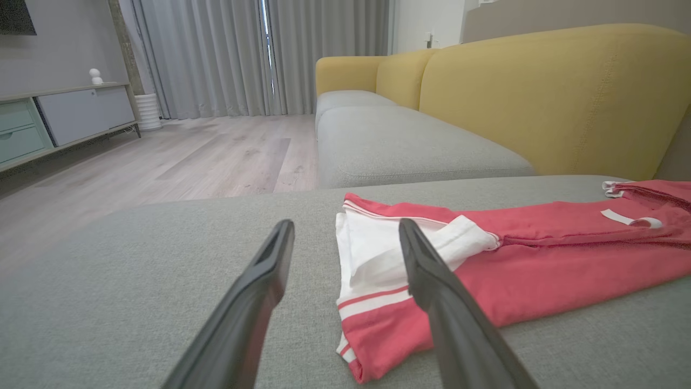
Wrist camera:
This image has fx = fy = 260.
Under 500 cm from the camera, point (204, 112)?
Yes

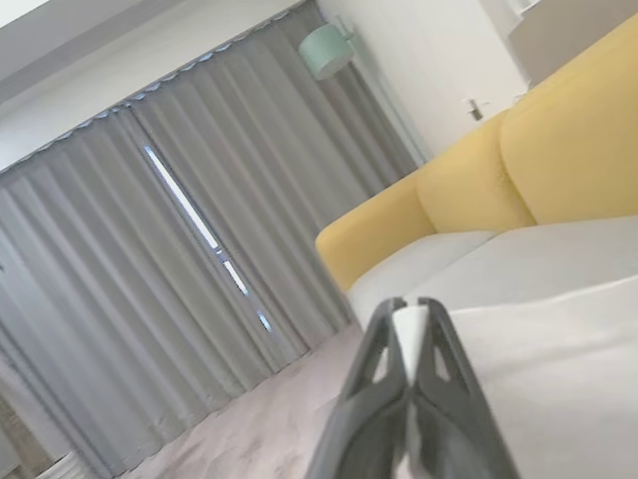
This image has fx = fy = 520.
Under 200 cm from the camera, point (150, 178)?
No

